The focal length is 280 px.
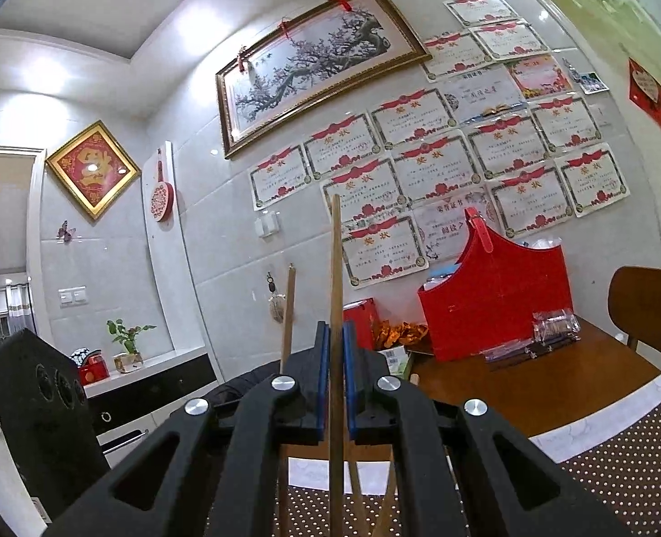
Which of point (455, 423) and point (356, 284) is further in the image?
point (356, 284)

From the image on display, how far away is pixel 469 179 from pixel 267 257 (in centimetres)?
80.9

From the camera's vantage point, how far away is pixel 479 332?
62.8 centimetres

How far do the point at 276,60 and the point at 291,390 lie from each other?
1387 millimetres

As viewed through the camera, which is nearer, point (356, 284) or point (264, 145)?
point (356, 284)

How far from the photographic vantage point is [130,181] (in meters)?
1.380

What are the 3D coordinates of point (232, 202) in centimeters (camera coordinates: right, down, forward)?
(-43.7, -29.0, 117.4)

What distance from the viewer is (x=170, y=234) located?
4.443 feet

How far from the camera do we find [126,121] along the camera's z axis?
1.366 meters

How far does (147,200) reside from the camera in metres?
1.427

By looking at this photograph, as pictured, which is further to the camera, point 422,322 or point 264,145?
point 264,145

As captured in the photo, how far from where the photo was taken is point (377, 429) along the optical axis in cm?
6.4

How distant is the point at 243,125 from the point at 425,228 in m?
0.914

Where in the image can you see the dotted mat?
(630, 466)

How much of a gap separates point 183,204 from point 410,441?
1.553m

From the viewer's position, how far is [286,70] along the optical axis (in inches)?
39.26

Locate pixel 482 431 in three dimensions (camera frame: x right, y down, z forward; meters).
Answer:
(0.038, 0.042, 0.055)

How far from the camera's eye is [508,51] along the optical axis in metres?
0.633
